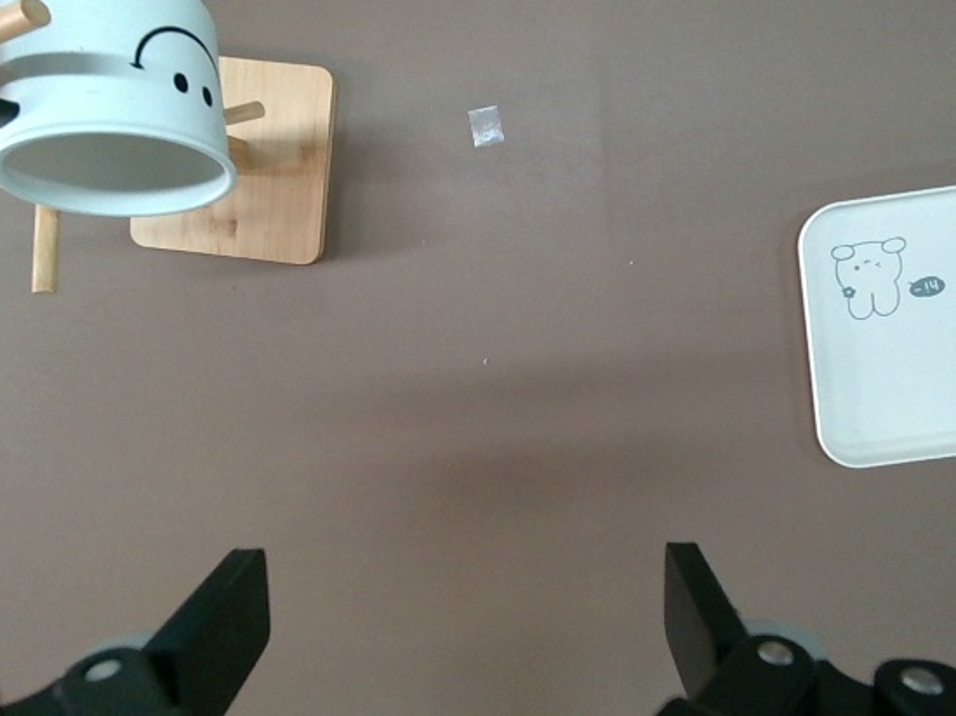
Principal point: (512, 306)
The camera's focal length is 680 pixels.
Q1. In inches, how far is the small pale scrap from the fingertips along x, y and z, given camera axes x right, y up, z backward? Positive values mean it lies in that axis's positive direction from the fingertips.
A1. (-0.5, 8.2, -14.9)

